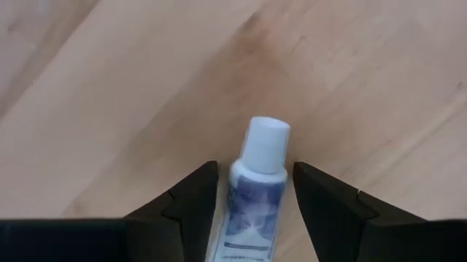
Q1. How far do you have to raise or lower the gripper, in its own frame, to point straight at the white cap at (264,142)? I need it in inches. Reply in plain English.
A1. That's 0.7 inches up, gripper frame.

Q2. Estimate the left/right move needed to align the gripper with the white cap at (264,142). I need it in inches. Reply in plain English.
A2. Best guess: 0.1 inches to the right.

